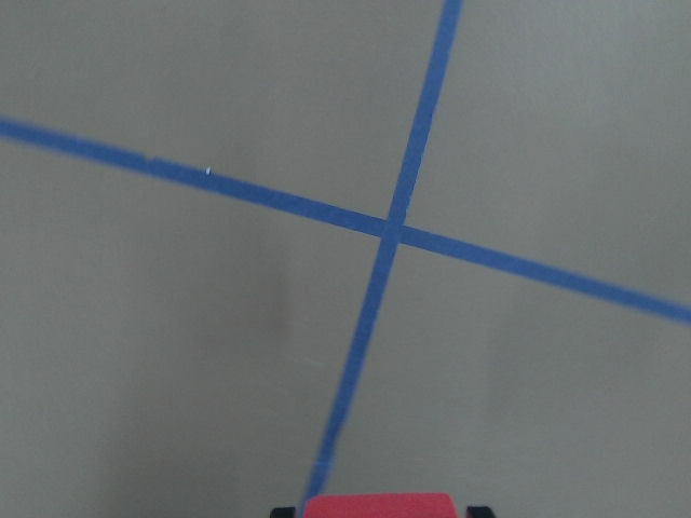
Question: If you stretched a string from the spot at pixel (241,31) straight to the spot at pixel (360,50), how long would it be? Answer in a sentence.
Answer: Taking depth into account, the spot at pixel (241,31) and the spot at pixel (360,50) are 6.2 centimetres apart.

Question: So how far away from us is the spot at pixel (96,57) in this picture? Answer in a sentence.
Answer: Along the camera's viewing axis, the spot at pixel (96,57) is 25.2 centimetres out.

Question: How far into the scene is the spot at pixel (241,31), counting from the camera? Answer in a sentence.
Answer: The spot at pixel (241,31) sits 25.9 centimetres from the camera.

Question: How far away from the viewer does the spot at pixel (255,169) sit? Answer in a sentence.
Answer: The estimated depth of the spot at pixel (255,169) from the camera is 26.6 centimetres.

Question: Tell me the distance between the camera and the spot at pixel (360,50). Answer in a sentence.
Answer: The spot at pixel (360,50) is at a depth of 26.6 centimetres.

